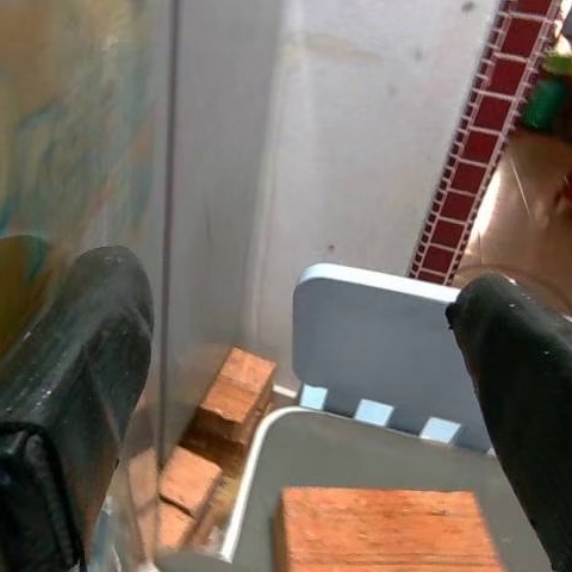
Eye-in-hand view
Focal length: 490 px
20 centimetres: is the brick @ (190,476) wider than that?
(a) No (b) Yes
(a) No
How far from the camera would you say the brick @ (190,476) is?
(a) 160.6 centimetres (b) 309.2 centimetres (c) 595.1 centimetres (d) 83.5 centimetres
(d) 83.5 centimetres
